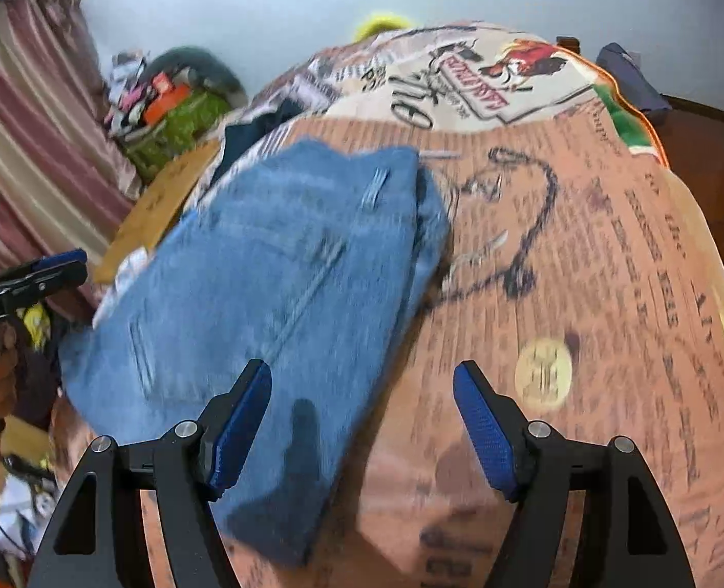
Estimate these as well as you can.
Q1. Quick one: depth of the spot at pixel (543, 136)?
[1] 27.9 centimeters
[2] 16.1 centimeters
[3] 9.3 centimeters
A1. [1]

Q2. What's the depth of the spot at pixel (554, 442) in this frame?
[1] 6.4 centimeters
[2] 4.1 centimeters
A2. [1]

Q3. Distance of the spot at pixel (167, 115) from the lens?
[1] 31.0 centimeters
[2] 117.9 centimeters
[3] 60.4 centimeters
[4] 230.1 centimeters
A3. [2]

